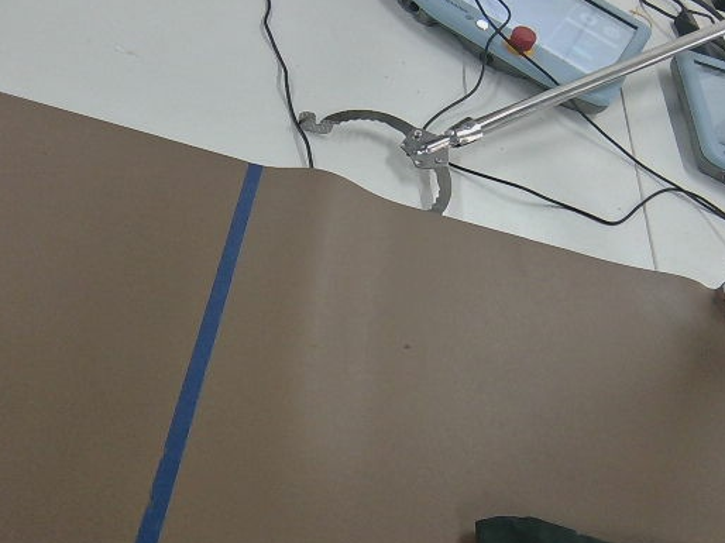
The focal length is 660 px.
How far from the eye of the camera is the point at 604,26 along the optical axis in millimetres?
849

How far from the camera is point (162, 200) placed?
41.8cm

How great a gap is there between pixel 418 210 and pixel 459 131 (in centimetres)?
20.6

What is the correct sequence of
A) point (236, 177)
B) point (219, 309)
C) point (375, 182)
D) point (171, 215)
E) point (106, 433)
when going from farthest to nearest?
point (375, 182), point (236, 177), point (171, 215), point (219, 309), point (106, 433)

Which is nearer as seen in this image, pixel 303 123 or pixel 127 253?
pixel 127 253

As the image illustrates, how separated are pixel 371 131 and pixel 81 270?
0.36 metres

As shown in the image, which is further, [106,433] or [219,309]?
[219,309]

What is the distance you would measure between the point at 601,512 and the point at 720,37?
2.649ft

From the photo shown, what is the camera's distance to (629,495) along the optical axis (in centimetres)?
39.3

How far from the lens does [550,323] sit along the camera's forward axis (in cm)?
45.0

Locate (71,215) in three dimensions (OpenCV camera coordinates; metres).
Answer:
(-0.176, -0.034, 0.395)

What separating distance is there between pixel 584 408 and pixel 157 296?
273mm

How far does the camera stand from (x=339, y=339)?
39.7 cm

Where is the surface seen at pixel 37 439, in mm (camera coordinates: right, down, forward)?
(-160, 82, 318)

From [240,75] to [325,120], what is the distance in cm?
10.2

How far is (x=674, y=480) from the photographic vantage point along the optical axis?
40.7 centimetres

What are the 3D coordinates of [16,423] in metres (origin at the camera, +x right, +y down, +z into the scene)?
(-0.171, 0.075, 0.319)

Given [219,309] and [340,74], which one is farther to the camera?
[340,74]

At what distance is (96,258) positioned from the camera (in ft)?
1.26

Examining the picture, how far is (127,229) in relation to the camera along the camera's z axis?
400mm

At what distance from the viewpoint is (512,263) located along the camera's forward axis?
1.551 feet

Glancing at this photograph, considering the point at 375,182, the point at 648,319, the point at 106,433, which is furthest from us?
the point at 375,182

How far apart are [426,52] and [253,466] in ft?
1.86
